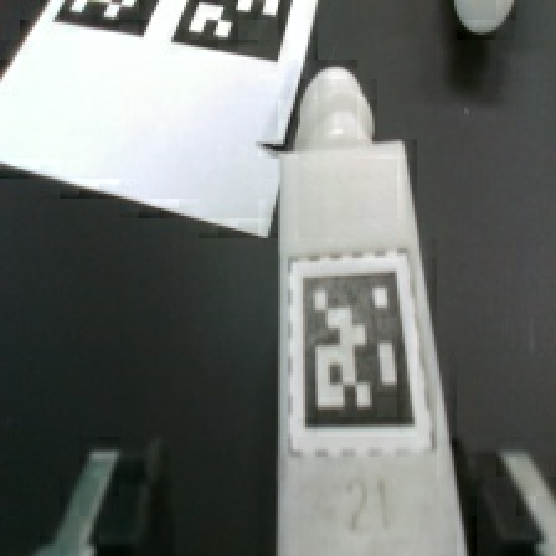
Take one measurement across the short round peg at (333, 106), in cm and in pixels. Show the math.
Physical size ~ 2.0 cm
Edges: (298, 110), (367, 104)
Apparent size = sqrt((367 - 298)**2 + (110 - 104)**2) = 69 px
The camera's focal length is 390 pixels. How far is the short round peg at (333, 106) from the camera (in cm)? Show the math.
Distance = focal length * physical size / apparent size = 390 * 2.0 / 69 = 11.3 cm
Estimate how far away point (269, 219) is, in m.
0.13
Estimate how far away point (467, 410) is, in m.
0.10
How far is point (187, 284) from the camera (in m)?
0.12
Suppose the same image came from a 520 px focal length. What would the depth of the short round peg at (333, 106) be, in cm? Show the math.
Distance = focal length * physical size / apparent size = 520 * 2.0 / 69 = 15.1 cm
